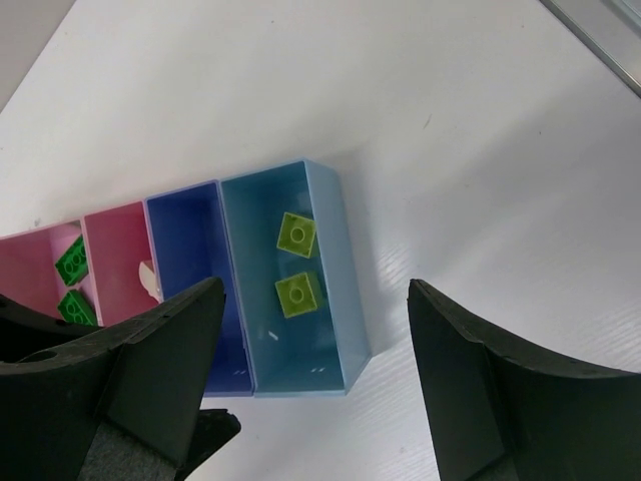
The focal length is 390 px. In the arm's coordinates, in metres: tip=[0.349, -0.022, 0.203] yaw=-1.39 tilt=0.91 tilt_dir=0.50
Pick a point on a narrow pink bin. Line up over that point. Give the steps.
Narrow pink bin: at (116, 237)
Where the gripper would land: (409, 256)
Offset right in the picture ≈ -0.269 m
Offset up in the picture ≈ 0.013 m
Picture right, in the arm's axes = (cos(yaw), sin(yaw)) = (cos(-1.39), sin(-1.39)) = (0.180, -0.984)
Picture up, in the arm's axes = (-sin(yaw), cos(yaw)) = (0.984, 0.180)
Move = offset right × picture right + offset up × picture up = -0.269 × (0.180, -0.984) + 0.013 × (0.984, 0.180) = (-0.036, 0.267) m
Goal = tip + move = (0.349, -0.022) + (-0.036, 0.267) = (0.313, 0.245) m
Distance to move = √((-0.036)² + 0.267²) = 0.269 m
Lined up before moving (within 0.02 m)? 0.269 ≥ 0.02, so no
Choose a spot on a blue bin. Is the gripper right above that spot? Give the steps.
Blue bin: at (312, 353)
Where the gripper would land: (409, 256)
Offset right in the picture ≈ -0.084 m
Offset up in the picture ≈ -0.088 m
Picture right, in the arm's axes = (cos(yaw), sin(yaw)) = (cos(-1.39), sin(-1.39)) = (0.180, -0.984)
Picture up, in the arm's axes = (-sin(yaw), cos(yaw)) = (0.984, 0.180)
Move = offset right × picture right + offset up × picture up = -0.084 × (0.180, -0.984) + (-0.088) × (0.984, 0.180) = (-0.102, 0.067) m
Goal = tip + move = (0.349, -0.022) + (-0.102, 0.067) = (0.247, 0.045) m
Distance to move = √((-0.102)² + 0.067²) = 0.122 m
Lined up (within 0.02 m)? 0.122 ≥ 0.02, so no
